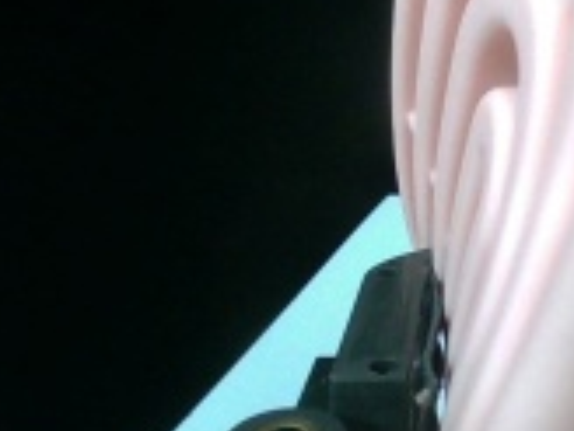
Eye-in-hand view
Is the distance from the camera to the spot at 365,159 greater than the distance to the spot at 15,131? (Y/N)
Y

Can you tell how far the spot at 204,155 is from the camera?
~1220 mm

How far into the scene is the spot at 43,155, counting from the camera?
~1119 mm

